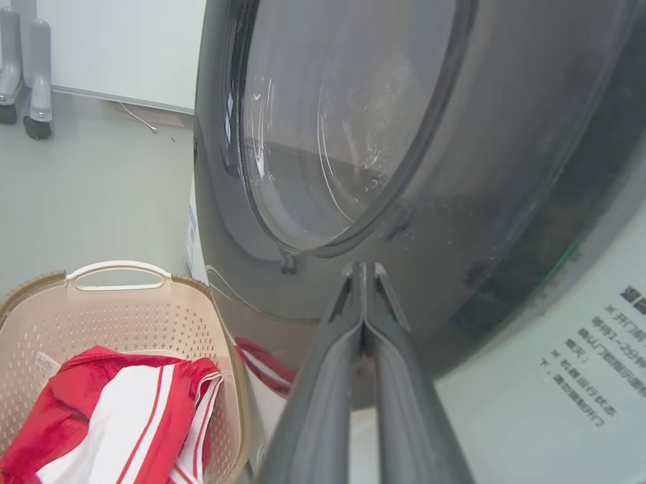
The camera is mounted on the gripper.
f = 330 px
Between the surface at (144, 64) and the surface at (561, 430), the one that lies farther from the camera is the surface at (144, 64).
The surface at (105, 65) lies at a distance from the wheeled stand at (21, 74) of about 19.6 centimeters.
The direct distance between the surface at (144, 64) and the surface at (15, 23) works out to 27.9 centimeters.
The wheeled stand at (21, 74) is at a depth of 88.3 centimeters.
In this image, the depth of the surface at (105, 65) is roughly 94.0 centimeters.
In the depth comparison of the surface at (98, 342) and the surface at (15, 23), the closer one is the surface at (98, 342).
